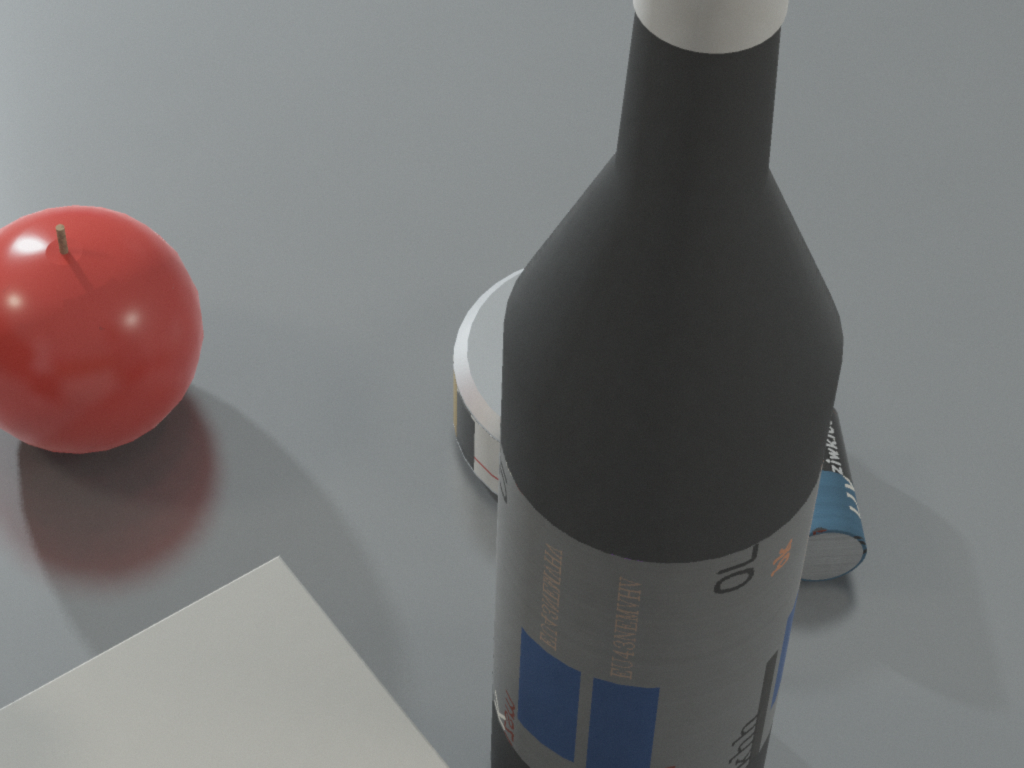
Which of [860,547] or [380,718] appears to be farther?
[860,547]

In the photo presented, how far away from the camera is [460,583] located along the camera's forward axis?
740mm

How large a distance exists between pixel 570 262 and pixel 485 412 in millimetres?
211

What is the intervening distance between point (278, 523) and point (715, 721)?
0.183 metres

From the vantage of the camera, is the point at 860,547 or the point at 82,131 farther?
the point at 82,131

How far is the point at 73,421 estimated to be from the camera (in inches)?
28.70

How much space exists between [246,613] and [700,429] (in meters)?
0.172

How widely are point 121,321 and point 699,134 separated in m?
0.277

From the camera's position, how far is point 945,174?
0.852 meters

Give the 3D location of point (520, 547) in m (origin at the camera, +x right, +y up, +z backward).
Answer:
(0.002, -0.039, -0.590)

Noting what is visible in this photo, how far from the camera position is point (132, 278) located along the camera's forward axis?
28.66 inches

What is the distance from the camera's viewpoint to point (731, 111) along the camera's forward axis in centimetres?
48.7

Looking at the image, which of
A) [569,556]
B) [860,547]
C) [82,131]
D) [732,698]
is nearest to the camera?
[569,556]

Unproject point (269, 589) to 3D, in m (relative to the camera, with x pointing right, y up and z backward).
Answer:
(-0.064, -0.054, -0.659)

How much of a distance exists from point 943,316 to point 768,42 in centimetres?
34.6

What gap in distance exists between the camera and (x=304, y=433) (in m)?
0.775

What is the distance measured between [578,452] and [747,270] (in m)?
0.057

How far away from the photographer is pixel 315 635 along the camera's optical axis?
2.133ft

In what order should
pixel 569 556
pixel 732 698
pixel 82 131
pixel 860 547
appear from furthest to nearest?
pixel 82 131
pixel 860 547
pixel 732 698
pixel 569 556

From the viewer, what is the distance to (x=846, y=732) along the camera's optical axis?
27.98 inches

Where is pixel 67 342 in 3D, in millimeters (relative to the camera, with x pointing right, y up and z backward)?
(-127, 12, -718)

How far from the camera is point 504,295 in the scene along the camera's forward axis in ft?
2.514
